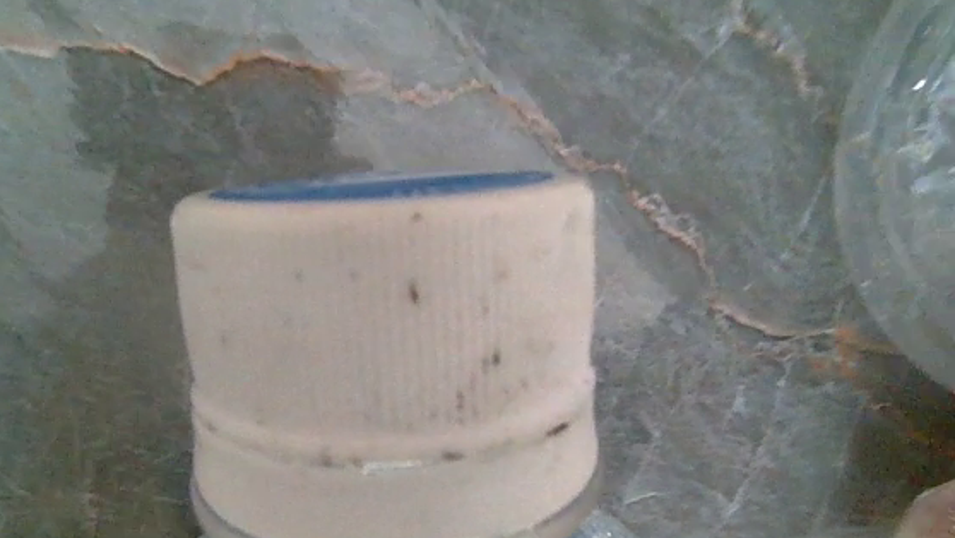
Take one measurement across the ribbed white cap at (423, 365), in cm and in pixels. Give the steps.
True span: about 3.9 cm
Endpoints: (193, 381), (589, 355)
Apparent span = sqrt((589 - 193)^2 + (381 - 355)^2) = 397 px
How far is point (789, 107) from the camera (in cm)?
9.4
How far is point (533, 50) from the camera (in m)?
0.083
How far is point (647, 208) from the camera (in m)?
0.094
